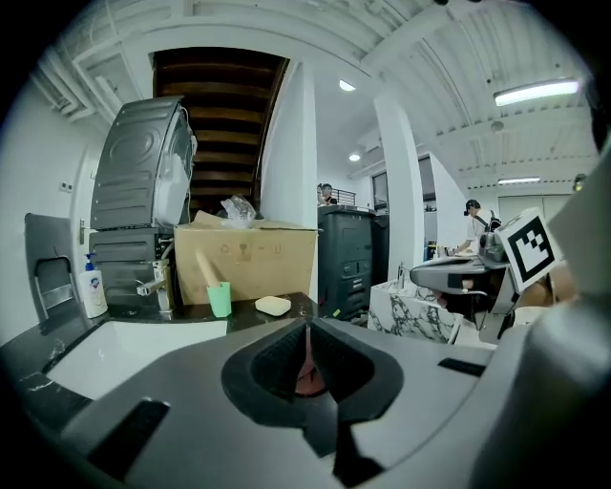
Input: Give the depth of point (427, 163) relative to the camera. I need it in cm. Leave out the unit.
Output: 474.5
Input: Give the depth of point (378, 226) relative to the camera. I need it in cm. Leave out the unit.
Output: 144.9
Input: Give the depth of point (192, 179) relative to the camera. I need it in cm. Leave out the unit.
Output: 158.7
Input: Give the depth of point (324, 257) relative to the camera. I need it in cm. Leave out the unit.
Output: 110.0
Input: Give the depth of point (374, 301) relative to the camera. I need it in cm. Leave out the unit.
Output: 75.0
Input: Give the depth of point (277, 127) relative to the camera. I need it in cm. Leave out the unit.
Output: 129.3
